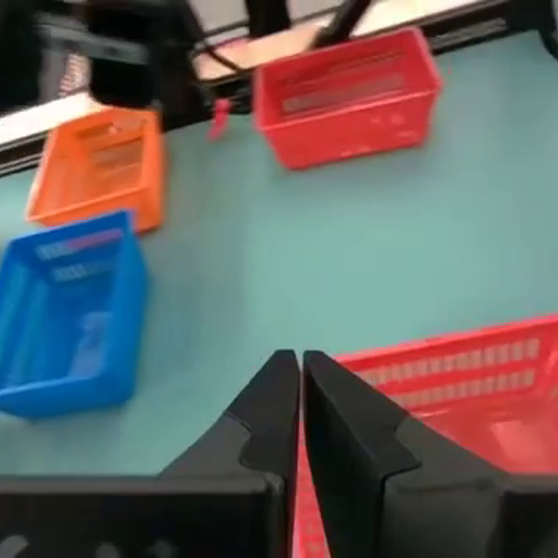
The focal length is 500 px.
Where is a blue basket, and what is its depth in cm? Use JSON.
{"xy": [48, 366], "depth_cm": 39.0}
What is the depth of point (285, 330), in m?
0.353
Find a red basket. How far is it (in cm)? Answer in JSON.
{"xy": [330, 90], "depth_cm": 49.3}
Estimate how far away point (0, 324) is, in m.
0.381
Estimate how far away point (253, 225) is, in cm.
42.9
